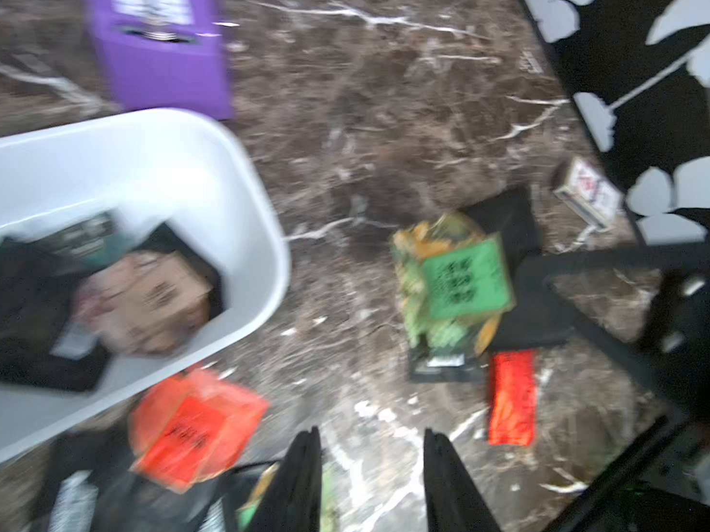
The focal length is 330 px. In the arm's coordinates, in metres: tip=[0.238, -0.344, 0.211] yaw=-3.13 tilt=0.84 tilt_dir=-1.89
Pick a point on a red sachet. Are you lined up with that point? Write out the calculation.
Red sachet: at (196, 434)
Where the gripper would land if it went straight down: (300, 401)
Error right in the image ≈ -0.074 m
Error up in the image ≈ -0.018 m
Image right, in the arm's axes = (cos(yaw), sin(yaw)) = (cos(-3.13), sin(-3.13)) = (-1.000, -0.012)
Image up, in the arm's axes = (-sin(yaw), cos(yaw)) = (0.012, -1.000)
Move = error right · image right + error up · image up = -0.074 · (-1.000, -0.012) + (-0.018) · (0.012, -1.000) = (0.074, 0.019) m
Goal = tip + move = (0.238, -0.344) + (0.074, 0.019) = (0.312, -0.325) m
Distance to move = √(0.074² + 0.019²) = 0.076 m
Lined up (within 0.02 m)? 0.076 ≥ 0.02, so no
